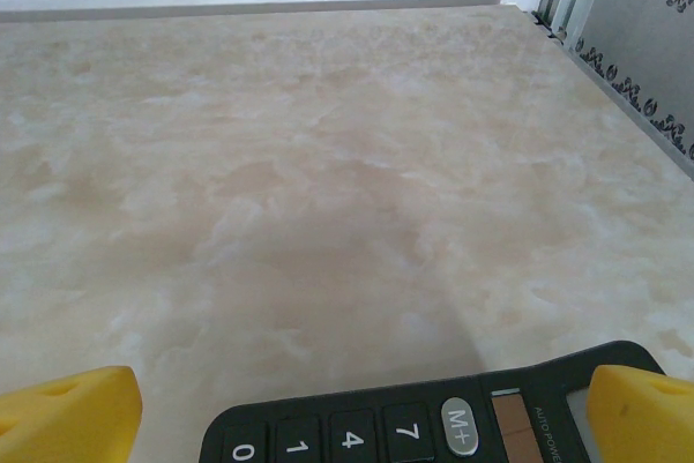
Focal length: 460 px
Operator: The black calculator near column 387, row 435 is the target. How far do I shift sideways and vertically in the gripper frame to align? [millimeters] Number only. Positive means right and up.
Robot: [7, -49]
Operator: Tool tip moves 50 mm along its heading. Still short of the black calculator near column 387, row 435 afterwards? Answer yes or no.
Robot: No
